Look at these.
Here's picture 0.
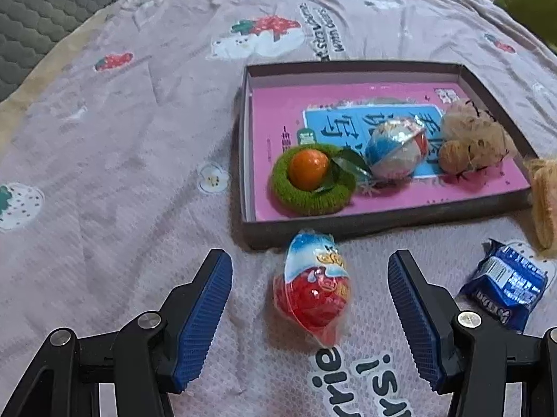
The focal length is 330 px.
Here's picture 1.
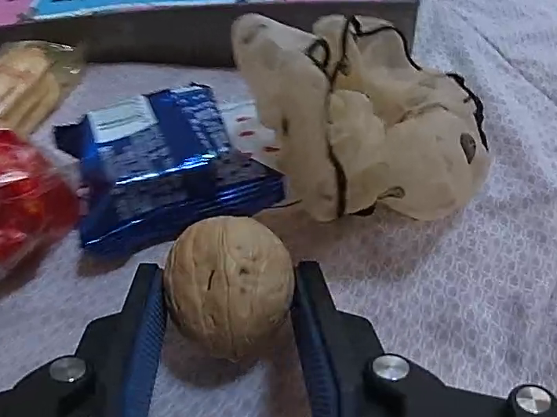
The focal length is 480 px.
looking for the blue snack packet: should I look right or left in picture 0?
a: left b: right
b: right
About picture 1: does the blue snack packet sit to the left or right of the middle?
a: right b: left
b: left
